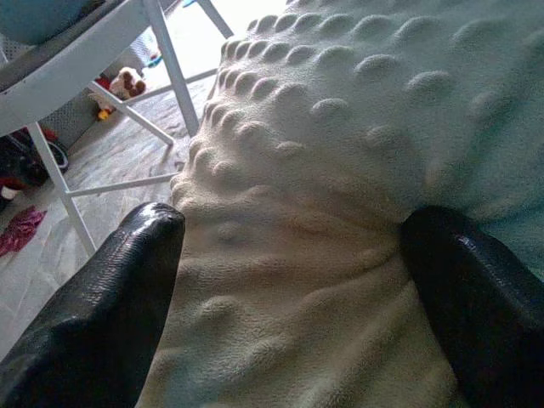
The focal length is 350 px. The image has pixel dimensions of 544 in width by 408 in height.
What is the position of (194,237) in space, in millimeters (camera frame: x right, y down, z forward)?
(-26, 11, 113)

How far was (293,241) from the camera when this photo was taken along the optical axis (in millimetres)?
101

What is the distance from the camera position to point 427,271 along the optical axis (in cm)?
8.5

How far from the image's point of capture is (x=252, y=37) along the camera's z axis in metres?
0.17

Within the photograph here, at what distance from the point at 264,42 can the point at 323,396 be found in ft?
0.44

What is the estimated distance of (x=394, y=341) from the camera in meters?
0.08

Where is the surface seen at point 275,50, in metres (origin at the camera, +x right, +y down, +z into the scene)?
(0.001, -0.061, 0.139)

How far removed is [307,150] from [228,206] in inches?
1.25

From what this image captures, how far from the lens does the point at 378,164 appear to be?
0.310 feet

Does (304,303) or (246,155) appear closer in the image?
(304,303)

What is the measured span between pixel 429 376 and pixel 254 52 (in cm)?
13.4

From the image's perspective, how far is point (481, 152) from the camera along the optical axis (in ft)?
0.28

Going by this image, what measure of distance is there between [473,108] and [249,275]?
7.2 centimetres

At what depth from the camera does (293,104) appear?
0.11 metres

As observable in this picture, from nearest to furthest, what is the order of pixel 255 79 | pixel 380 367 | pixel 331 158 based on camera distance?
pixel 380 367, pixel 331 158, pixel 255 79

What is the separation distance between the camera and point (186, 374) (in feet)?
0.28

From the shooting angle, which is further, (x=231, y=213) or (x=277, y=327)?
(x=231, y=213)

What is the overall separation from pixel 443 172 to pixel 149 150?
101.1 cm

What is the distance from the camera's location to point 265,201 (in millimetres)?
111

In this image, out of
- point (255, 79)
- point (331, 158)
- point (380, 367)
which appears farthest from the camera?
point (255, 79)

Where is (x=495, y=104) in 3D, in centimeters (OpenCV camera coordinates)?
(5.4, -2.4, 8.4)

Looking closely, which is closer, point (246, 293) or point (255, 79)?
point (246, 293)

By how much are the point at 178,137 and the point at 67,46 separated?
598 mm
